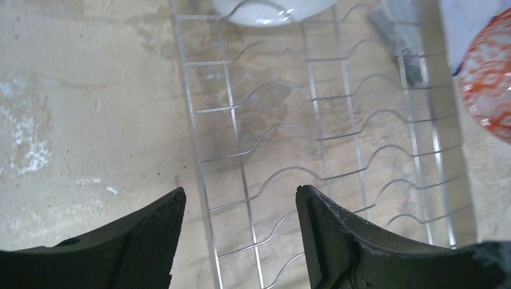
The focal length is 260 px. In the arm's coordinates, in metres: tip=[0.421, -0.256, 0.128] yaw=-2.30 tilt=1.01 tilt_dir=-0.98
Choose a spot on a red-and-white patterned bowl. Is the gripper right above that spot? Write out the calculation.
Red-and-white patterned bowl: at (485, 73)
Where the gripper would land: (208, 186)
Gap right in the image ≈ 0.196 m
Gap up in the image ≈ 0.094 m
Image right, in the arm's axes = (cos(yaw), sin(yaw)) = (cos(-2.30), sin(-2.30)) = (-0.666, -0.746)
Image up, in the arm's axes = (-sin(yaw), cos(yaw)) = (0.746, -0.666)
Move = gap right × image right + gap up × image up = 0.196 × (-0.666, -0.746) + 0.094 × (0.746, -0.666) = (-0.060, -0.209) m
Target = tip + move = (0.421, -0.256) + (-0.060, -0.209) = (0.361, -0.465) m
Distance to move = √((-0.060)² + (-0.209)²) = 0.217 m
Lined up (within 0.02 m)? 0.217 ≥ 0.02, so no
